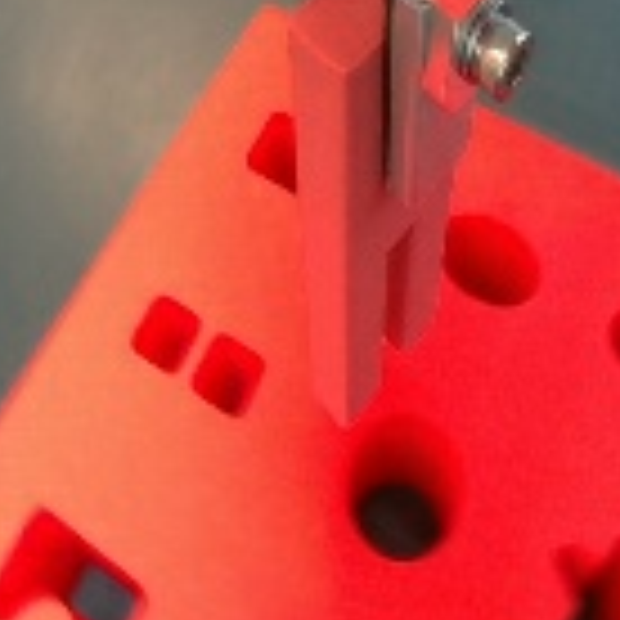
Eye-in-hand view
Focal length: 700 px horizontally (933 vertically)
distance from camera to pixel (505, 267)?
25.6 cm

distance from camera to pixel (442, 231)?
18.3 cm

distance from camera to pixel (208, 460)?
22.0 cm

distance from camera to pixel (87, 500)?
21.8 cm

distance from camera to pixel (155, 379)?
23.2 cm

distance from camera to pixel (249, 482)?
21.7 cm

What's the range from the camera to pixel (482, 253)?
25.8 cm

